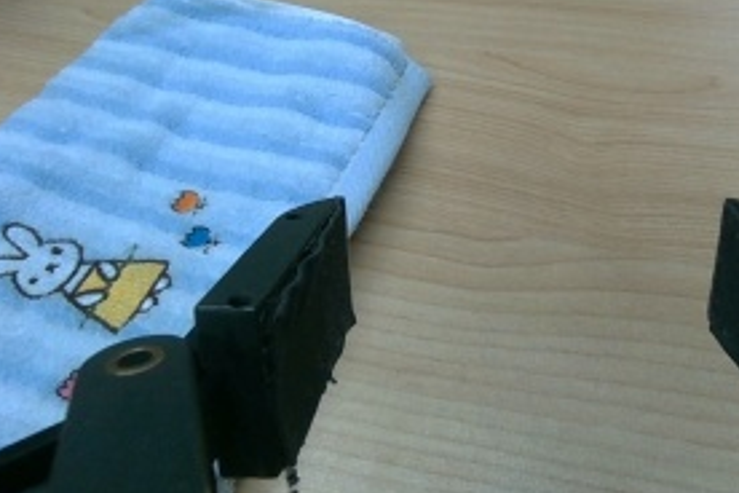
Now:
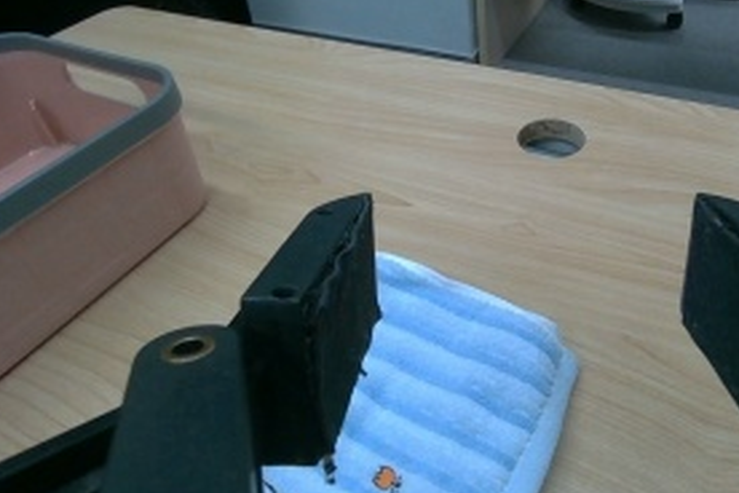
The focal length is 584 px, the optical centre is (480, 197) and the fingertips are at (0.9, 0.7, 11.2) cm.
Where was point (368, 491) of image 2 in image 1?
[163, 216]
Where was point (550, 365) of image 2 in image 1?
[390, 69]
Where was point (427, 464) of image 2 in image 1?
[236, 177]
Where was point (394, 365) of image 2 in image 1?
[199, 94]
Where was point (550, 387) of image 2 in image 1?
[390, 90]
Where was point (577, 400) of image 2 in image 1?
[429, 113]
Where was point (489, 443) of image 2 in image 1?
[315, 147]
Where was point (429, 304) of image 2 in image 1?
[241, 30]
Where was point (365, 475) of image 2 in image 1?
[160, 201]
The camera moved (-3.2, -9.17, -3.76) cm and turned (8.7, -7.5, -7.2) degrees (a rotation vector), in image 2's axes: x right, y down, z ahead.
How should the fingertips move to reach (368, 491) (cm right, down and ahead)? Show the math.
In image 1: (163, 216)
Lens distortion: small
Corrected for the turn = (163, 216) rotated by (-8.7, 7.5, 7.2) degrees = (248, 268)
Shift in y = 268 - 491 = -223 px
Pixels from centre = 268 - 197 = 71 px
Depth = (focal length × move down - pixels from centre × move ahead) / shift = (584 × (-9.17) - 71 × (-3.76)) / (-223) = (-5355.28 - (-266.96)) / (-223) = -5088.32 / (-223) = 22.8 cm
Right of the camera = (x - centre x) × depth / focal length = (368 - 480) × 22.8 / 584 = -4.4 cm
Down from the camera = (y - centre y) × depth / focal length = (491 - 197) × 22.8 / 584 = 11.5 cm
From the fingertips = (right, down, depth) - fingertips = (-4.4, 11.5, 22.8) - (0.9, 0.7, 11.2) = (-5.3, 10.8, 11.6) cm
Between the fingers? no
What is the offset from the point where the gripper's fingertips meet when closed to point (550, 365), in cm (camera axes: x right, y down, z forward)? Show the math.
In image 1: (390, 69)
Lens distortion: small
Corrected for the turn = (390, 69) rotated by (-8.7, 7.5, 7.2) degrees = (479, 155)
Shift in y = 155 - 365 = -210 px
Pixels from centre = 155 - 197 = -42 px
Depth = (focal length × move down - pixels from centre × move ahead) / shift = (584 × (-9.17) - (-42) × (-3.76)) / (-210) = (-5355.28 - 157.92) / (-210) = -5513.2 / (-210) = 26.3 cm
Right of the camera = (x - centre x) × depth / focal length = (550 - 480) × 26.3 / 584 = 3.2 cm
Down from the camera = (y - centre y) × depth / focal length = (365 - 197) × 26.3 / 584 = 7.6 cm
From the fingertips = (right, down, depth) - fingertips = (3.2, 7.6, 26.3) - (0.9, 0.7, 11.2) = (2.3, 6.9, 15.1) cm
Between the fingers? no
